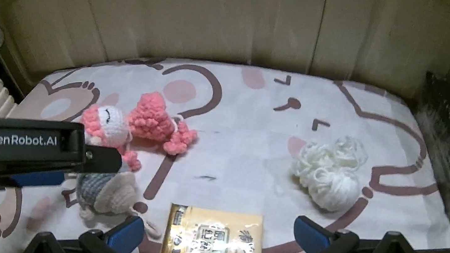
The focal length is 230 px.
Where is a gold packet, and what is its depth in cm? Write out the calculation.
Position in the image: (212, 245)
Opposite edges: (163, 237), (262, 250)
Size in the image = sqrt((262 - 163)**2 + (250 - 237)**2) = 100 px
Physical size ~ 7.2 cm
Depth = focal length * physical size / size in the image = 230 * 7.2 / 100 = 16.6 cm
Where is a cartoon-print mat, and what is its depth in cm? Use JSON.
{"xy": [247, 118], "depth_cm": 26.8}
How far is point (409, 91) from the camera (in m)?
0.289
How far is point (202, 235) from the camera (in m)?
0.162
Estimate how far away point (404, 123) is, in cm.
26.7
